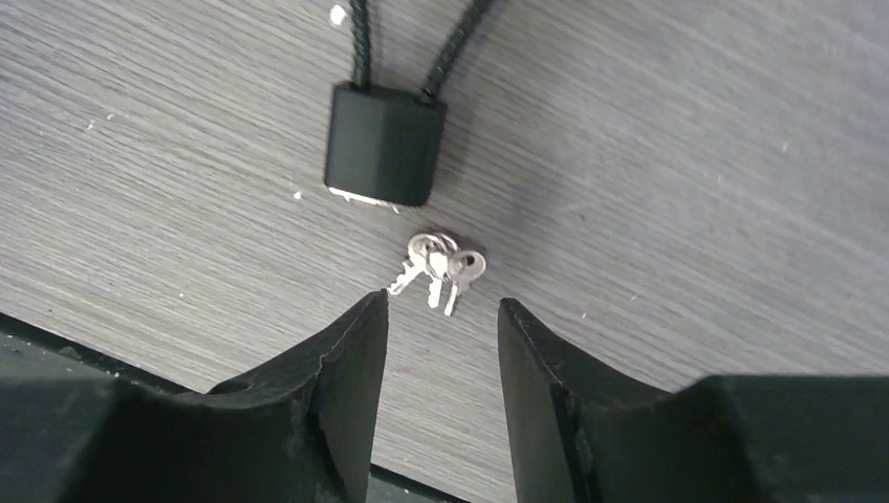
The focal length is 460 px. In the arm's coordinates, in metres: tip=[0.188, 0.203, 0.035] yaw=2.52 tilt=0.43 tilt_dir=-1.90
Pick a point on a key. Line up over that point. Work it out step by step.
Key: pixel (468, 264)
Going straight down, the gripper lands at: (446, 269)
Error right in the image ≈ 0.008 m
Error up in the image ≈ 0.002 m
Image right, in the arm's axes = (cos(yaw), sin(yaw)) = (cos(2.52), sin(2.52)) = (-0.813, 0.582)
Image up, in the arm's axes = (-sin(yaw), cos(yaw)) = (-0.582, -0.813)
Move = error right × image right + error up × image up = 0.008 × (-0.813, 0.582) + 0.002 × (-0.582, -0.813) = (-0.008, 0.003) m
New position = tip + move = (0.188, 0.203) + (-0.008, 0.003) = (0.180, 0.206) m
Distance to move = √((-0.008)² + 0.003²) = 0.009 m
Already lined up (within 0.02 m)? 0.009 < 0.02, so yes
